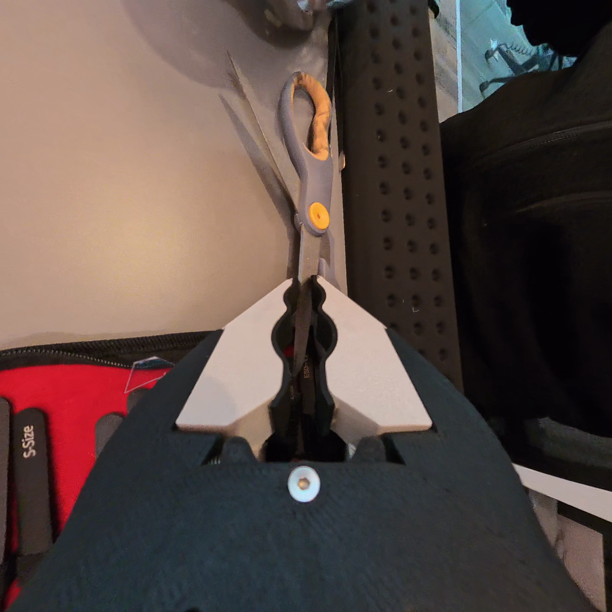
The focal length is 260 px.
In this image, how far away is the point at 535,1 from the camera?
241 mm

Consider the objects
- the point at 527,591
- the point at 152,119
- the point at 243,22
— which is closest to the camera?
the point at 527,591

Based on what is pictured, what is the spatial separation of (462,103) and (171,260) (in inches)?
105.11

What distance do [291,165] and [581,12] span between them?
0.304 metres

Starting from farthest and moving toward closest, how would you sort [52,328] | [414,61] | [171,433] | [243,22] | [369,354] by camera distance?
[414,61], [243,22], [52,328], [369,354], [171,433]

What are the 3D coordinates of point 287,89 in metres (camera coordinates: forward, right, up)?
(0.170, -0.012, 0.143)

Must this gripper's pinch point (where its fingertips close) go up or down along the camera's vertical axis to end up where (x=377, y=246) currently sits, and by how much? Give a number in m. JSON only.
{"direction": "up", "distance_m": 0.028}

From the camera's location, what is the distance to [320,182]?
155 mm

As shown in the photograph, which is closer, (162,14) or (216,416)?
(216,416)

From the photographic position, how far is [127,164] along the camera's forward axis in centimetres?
12.8

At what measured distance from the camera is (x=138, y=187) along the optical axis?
0.425 feet

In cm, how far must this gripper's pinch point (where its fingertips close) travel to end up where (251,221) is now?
5.1

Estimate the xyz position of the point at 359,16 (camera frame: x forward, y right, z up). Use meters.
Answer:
(0.202, 0.042, 0.227)

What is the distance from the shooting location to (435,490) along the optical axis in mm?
48

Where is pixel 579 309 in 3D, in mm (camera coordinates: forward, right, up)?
(190, 202, -3)

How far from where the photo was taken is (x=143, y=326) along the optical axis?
0.125 metres

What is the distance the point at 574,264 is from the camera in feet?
0.595

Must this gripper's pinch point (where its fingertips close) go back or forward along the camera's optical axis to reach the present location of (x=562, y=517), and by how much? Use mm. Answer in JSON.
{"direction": "forward", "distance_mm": 1451}

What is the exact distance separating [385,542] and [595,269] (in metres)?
0.238

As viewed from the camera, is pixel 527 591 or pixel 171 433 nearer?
pixel 527 591

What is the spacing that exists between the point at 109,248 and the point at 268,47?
0.174 metres

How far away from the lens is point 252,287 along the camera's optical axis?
0.156 meters

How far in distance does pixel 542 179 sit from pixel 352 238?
13.3cm

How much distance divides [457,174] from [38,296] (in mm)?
296

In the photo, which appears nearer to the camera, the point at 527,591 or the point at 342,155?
the point at 527,591

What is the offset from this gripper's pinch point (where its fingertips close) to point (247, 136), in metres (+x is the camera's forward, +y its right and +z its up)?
(0.011, -0.037, 0.092)

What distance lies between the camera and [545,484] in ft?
3.962
